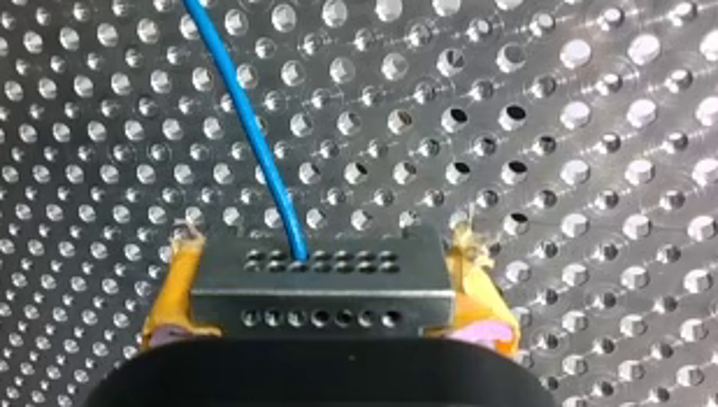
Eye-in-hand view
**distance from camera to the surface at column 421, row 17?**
23.8 cm

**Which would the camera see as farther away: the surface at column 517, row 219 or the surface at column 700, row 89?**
the surface at column 517, row 219

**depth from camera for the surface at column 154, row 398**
7.9 cm

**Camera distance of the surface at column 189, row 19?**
26.4 cm

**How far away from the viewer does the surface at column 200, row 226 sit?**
30.7 cm

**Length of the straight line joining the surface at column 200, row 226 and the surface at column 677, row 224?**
18.9 cm

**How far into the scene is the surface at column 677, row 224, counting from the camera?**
24.0 cm

